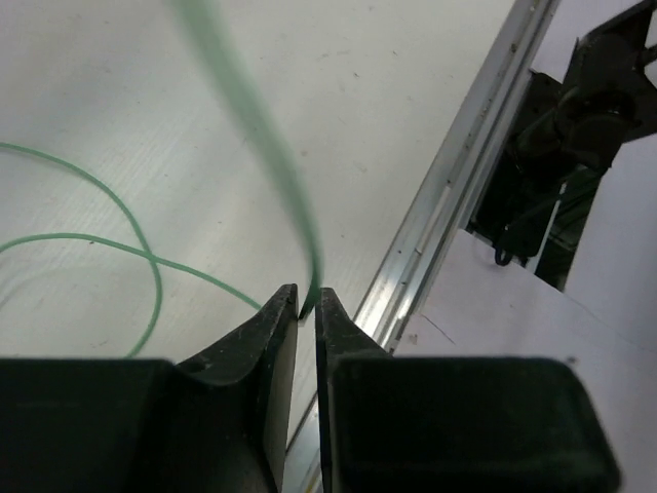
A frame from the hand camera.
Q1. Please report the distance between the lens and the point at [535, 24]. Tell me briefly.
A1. Its depth is about 45.5 centimeters.

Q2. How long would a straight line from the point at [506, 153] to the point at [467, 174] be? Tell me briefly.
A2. ~4.4 centimeters

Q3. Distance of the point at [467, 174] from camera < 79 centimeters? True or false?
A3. True.

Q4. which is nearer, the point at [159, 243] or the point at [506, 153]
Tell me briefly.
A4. That would be the point at [159, 243].

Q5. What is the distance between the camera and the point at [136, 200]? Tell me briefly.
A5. 31.9 centimeters or so.

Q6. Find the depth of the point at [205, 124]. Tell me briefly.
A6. I'd say 34.5 centimeters.

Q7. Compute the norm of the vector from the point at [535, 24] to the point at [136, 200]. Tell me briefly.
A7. Best guess: 47.0 centimeters.

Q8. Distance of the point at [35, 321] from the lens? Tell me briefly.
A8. 28.5 centimeters.

